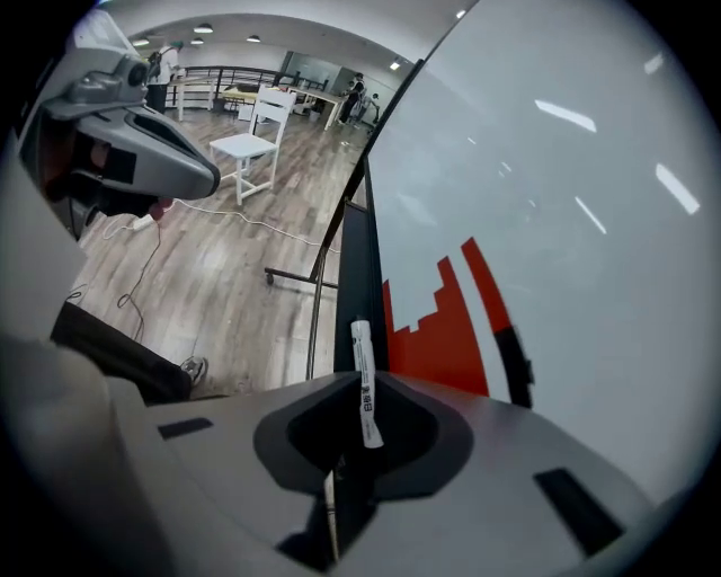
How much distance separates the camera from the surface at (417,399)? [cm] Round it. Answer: 7 centimetres
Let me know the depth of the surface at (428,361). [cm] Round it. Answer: 10 centimetres
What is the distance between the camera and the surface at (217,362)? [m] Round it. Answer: 0.65 metres
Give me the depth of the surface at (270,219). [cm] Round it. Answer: 121 centimetres
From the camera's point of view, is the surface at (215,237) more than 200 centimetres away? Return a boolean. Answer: false
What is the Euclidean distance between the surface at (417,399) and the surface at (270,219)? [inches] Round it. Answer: 59 inches
